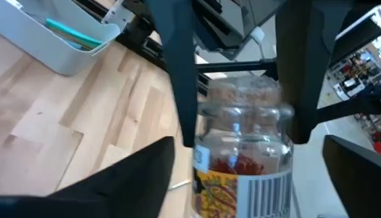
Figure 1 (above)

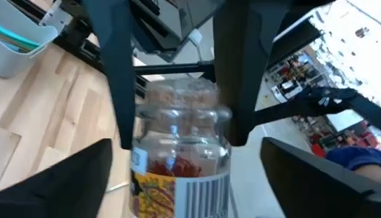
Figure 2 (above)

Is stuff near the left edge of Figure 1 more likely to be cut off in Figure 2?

yes

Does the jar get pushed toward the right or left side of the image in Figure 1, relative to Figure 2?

right

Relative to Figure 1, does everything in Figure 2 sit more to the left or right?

left

